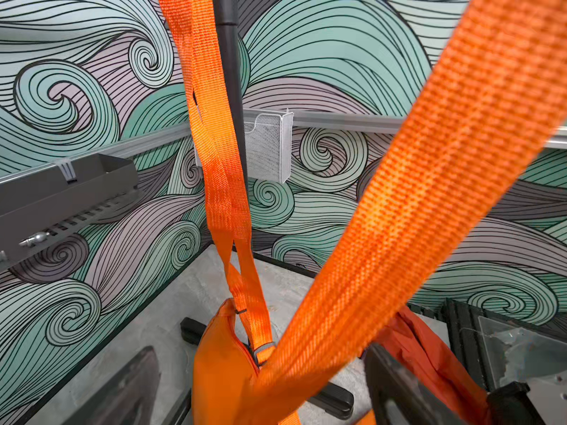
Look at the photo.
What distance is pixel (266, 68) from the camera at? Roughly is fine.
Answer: 589 mm
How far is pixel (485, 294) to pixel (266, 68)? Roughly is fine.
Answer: 742 mm
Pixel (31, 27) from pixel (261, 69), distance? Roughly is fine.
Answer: 428 mm
